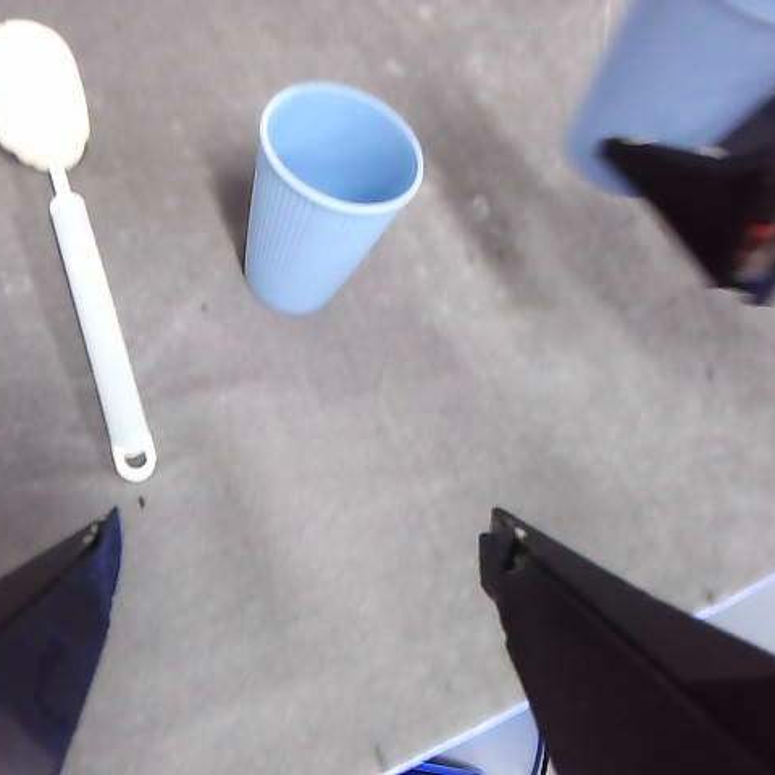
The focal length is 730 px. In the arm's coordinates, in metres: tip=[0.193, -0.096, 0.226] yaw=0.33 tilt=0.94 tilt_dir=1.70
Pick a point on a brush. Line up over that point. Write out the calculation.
Brush: pixel (84, 275)
Going straight down, the gripper lands at: (172, 715)
Gap right in the image ≈ -0.067 m
Gap up in the image ≈ 0.206 m
Image right, in the arm's axes = (cos(yaw), sin(yaw)) = (cos(0.33), sin(0.33)) = (0.946, 0.324)
Image up, in the arm's axes = (-sin(yaw), cos(yaw)) = (-0.324, 0.946)
Move = gap right · image right + gap up · image up = -0.067 · (0.946, 0.324) + 0.206 · (-0.324, 0.946) = (-0.130, 0.173) m
Target = tip + move = (0.193, -0.096) + (-0.130, 0.173) = (0.063, 0.077) m
Distance to move = √((-0.130)² + 0.173²) = 0.216 m
Lined up before moving (within 0.02 m)? 0.216 ≥ 0.02, so no
